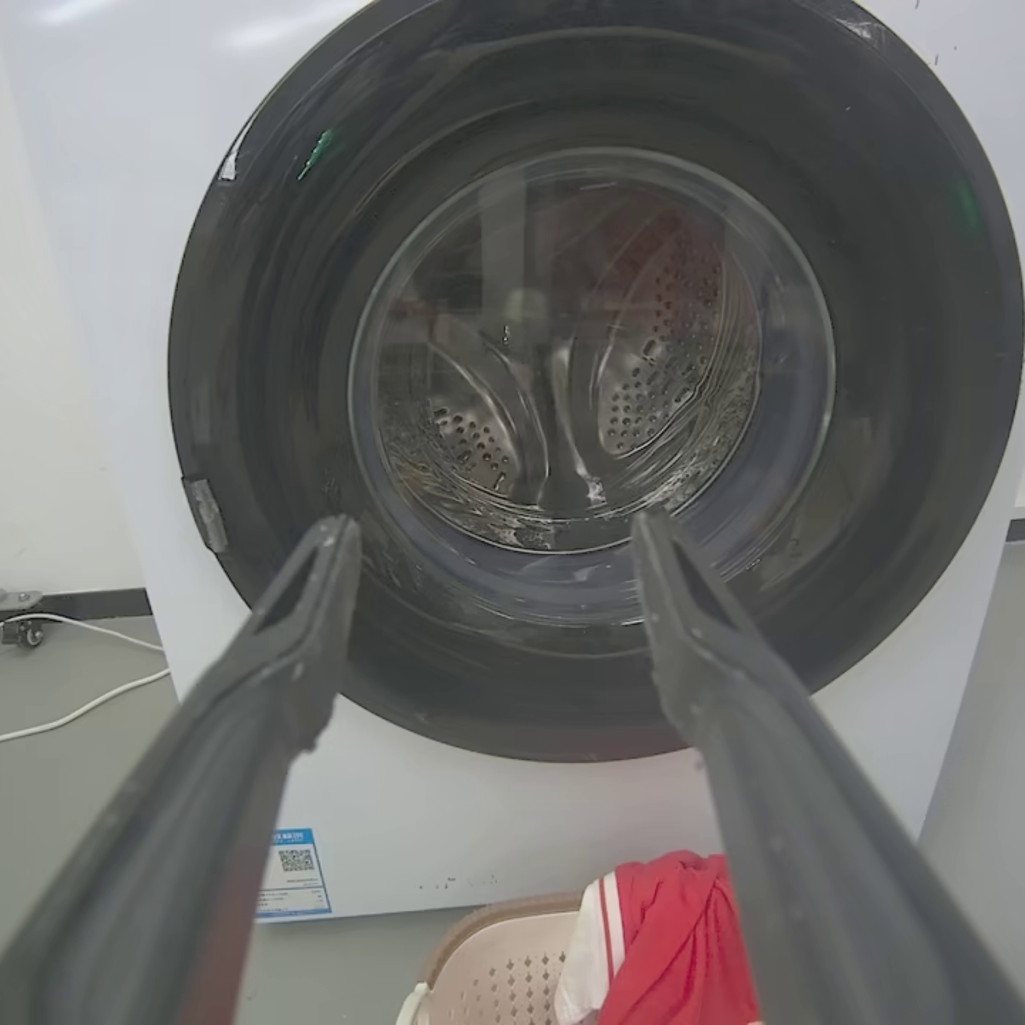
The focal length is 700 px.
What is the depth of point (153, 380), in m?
0.413
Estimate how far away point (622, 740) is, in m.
0.487
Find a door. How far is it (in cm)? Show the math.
Pixel: (930, 356)
Endpoints: (168, 381), (1018, 381)
Span in pixels = 1018 - 168 = 850 px
True span ~ 48.6 cm
Distance = focal length * true span / span in pixels = 700 * 48.6 / 850 = 40.0 cm
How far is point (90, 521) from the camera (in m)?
1.075
